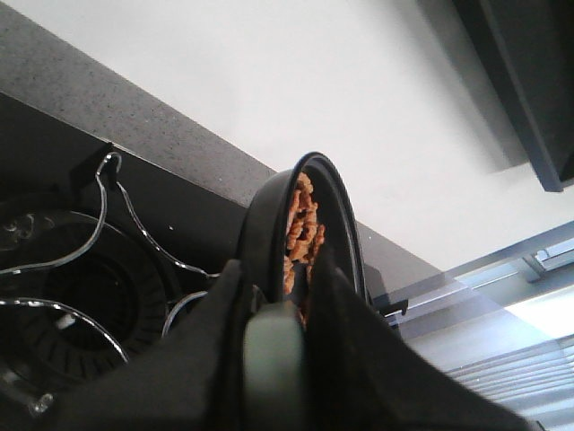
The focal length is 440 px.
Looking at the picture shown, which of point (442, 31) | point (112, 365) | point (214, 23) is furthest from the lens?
point (442, 31)

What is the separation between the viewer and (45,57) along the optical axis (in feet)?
1.31

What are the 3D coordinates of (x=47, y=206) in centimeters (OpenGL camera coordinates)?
(-17.3, -0.8, -31.9)

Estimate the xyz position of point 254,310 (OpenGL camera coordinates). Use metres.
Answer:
(-0.009, -0.030, -0.114)

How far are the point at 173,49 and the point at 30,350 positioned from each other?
0.32 metres

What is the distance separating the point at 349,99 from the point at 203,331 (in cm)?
50.9

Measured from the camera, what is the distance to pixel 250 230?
0.16 meters

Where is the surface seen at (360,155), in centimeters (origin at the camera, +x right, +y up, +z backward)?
(11.0, 6.0, -66.9)

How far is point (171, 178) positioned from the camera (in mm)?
471

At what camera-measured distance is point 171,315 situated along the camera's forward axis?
338 mm

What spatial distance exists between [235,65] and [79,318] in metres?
0.31

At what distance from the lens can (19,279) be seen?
0.26 m

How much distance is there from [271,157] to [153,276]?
32.4cm

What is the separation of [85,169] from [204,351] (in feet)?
0.98

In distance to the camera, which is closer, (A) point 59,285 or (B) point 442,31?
(A) point 59,285

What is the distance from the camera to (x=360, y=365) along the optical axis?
0.240ft

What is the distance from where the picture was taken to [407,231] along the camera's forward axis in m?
0.94

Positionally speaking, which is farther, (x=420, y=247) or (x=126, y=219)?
(x=420, y=247)

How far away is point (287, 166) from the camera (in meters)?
0.67

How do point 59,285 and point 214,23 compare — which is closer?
point 59,285

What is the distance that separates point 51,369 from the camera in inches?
9.80

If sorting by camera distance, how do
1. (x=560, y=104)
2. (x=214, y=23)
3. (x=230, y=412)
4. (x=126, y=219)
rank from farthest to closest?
1. (x=560, y=104)
2. (x=214, y=23)
3. (x=126, y=219)
4. (x=230, y=412)

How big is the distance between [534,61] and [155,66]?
420 mm
